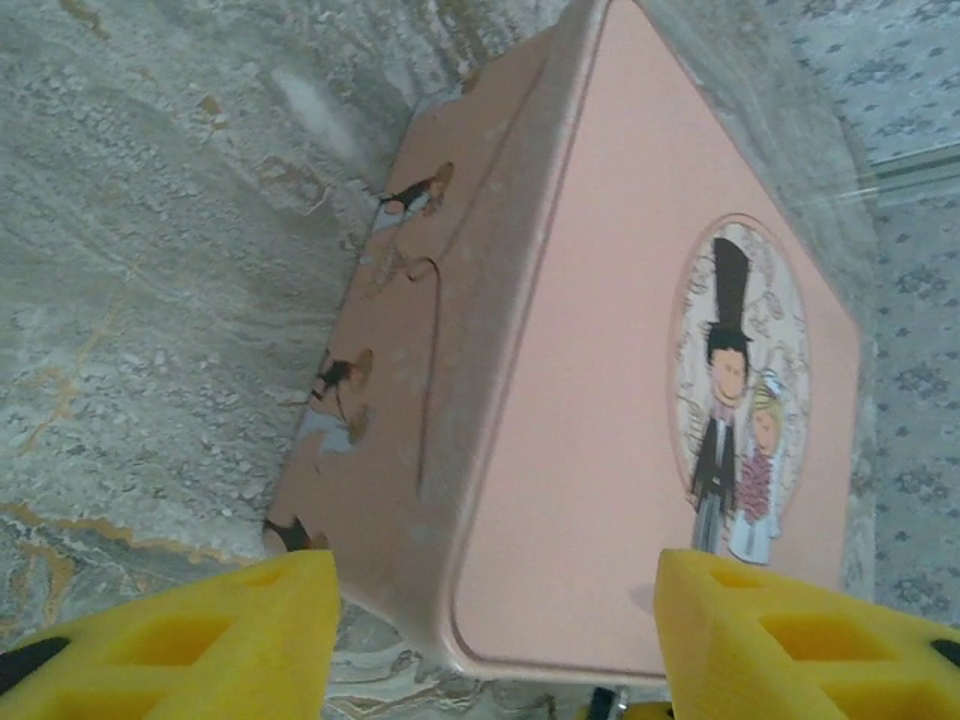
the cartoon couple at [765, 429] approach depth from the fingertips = 116 mm
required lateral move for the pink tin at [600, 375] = right
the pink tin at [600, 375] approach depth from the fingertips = 62 mm
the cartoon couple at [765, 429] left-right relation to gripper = right
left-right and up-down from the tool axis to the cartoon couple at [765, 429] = 100 mm to the right; 44 mm down
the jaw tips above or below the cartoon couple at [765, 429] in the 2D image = below
